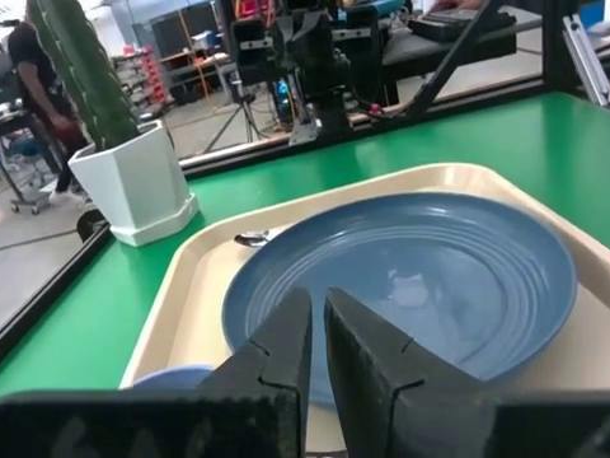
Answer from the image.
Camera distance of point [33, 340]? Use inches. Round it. 17
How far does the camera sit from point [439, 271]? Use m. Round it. 0.35
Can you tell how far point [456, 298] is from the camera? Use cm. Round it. 32
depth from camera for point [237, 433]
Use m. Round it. 0.04
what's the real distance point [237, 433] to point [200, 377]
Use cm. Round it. 16
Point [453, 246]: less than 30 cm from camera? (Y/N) N.
